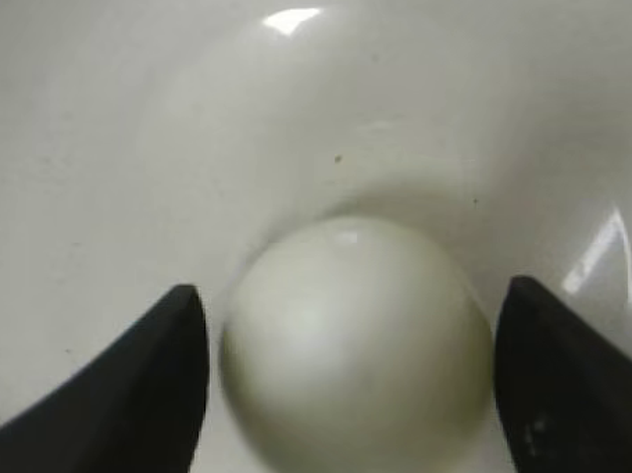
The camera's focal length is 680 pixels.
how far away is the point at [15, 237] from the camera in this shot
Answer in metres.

0.157 m

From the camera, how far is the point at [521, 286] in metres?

0.116 m

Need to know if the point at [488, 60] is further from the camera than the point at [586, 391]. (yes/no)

Yes

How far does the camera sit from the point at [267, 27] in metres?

0.137 m

